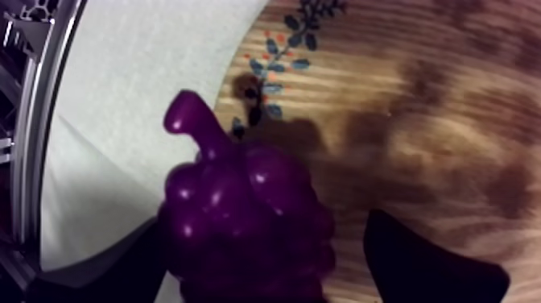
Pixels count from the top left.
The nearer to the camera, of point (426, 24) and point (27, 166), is point (426, 24).
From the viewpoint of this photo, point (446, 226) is 12.9 cm away.
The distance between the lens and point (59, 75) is 18.8 cm.
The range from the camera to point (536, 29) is 9.8 cm.
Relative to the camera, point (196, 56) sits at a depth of 14.4 cm.
